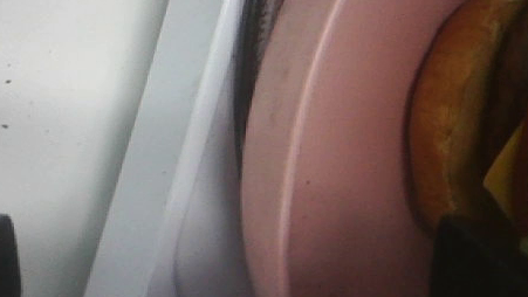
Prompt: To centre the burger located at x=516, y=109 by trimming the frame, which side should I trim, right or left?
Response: left

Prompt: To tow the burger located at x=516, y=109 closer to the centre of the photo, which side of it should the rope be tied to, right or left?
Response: left

